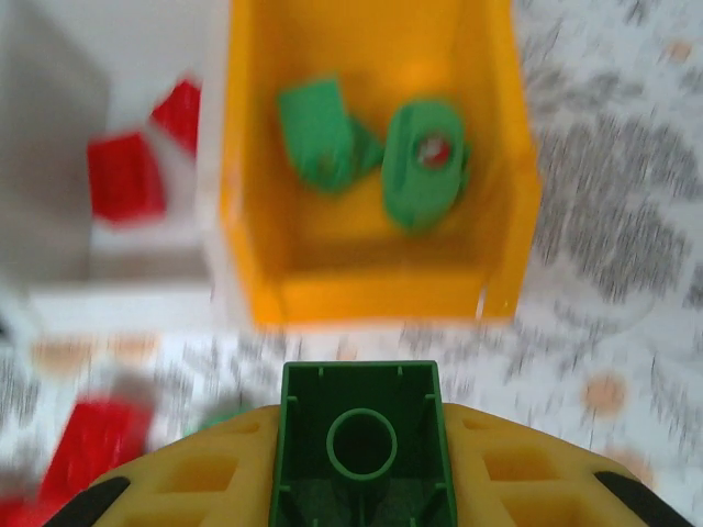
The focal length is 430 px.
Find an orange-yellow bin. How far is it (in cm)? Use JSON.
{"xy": [374, 296], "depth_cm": 18.9}
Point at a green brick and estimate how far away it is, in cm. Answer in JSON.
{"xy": [359, 395], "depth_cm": 8.9}
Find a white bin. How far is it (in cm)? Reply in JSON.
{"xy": [121, 296], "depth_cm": 19.6}
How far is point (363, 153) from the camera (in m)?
0.224
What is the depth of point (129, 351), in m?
0.236
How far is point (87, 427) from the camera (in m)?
0.207
